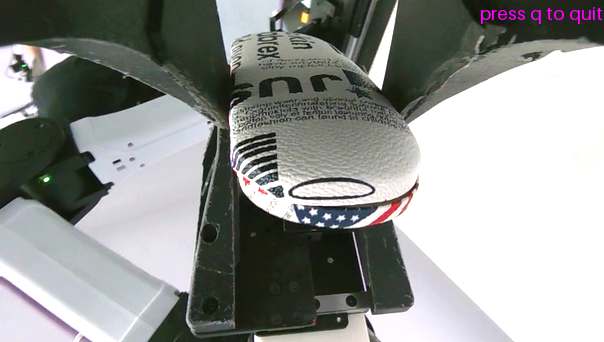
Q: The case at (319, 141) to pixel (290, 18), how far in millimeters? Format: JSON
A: {"answer_mm": 429}
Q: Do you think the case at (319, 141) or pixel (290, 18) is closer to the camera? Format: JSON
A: {"answer": "case at (319, 141)"}
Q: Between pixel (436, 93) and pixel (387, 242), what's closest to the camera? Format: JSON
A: {"answer": "pixel (436, 93)"}
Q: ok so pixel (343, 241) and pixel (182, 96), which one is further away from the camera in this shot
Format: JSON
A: {"answer": "pixel (343, 241)"}
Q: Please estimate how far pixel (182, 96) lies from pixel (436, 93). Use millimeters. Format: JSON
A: {"answer_mm": 76}
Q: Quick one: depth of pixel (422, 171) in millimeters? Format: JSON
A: {"answer_mm": 480}
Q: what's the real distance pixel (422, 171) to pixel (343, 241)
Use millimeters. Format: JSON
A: {"answer_mm": 321}
